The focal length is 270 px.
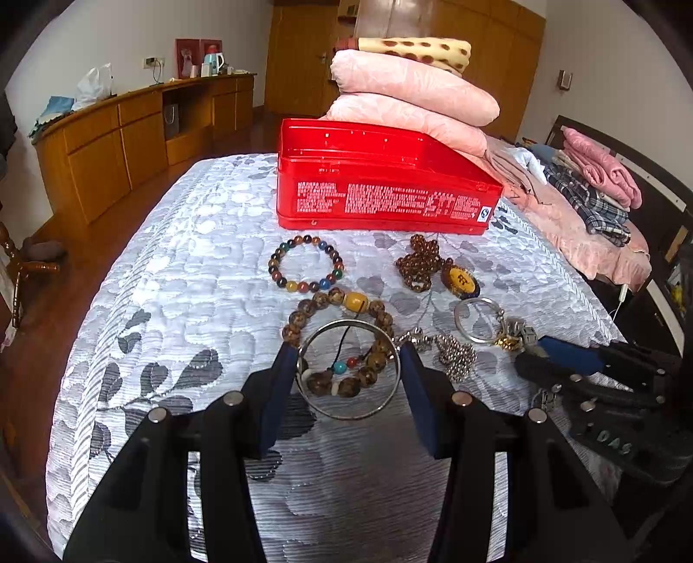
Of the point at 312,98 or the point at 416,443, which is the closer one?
the point at 416,443

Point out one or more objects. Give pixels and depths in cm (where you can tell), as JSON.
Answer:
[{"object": "multicolour bead bracelet", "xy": [306, 269]}, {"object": "ball chain", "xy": [455, 353]}, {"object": "yellow pendant", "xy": [461, 282], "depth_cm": 21.8}, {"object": "long cabinet", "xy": [130, 139]}, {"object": "brown bead bracelet", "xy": [338, 342]}, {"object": "quilted bed cover", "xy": [182, 282], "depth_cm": 17.8}]

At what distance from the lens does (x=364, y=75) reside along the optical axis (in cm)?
73.7

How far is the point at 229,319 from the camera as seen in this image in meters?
0.163

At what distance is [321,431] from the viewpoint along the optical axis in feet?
0.402

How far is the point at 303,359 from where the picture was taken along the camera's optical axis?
0.148m

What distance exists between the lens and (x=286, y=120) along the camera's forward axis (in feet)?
1.145

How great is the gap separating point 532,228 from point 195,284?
1.543ft

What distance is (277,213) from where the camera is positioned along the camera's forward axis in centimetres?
23.9

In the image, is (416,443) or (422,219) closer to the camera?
(416,443)

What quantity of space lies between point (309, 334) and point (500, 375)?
0.137 meters

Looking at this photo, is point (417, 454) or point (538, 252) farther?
point (538, 252)

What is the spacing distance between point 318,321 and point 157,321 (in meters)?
0.115

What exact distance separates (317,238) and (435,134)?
89.6 centimetres

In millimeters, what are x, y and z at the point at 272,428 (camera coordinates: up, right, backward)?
(-47, -25, -75)

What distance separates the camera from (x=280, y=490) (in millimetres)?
96

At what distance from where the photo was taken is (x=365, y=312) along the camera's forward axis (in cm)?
18.5

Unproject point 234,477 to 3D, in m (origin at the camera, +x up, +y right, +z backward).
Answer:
(-0.045, -0.026, -0.046)
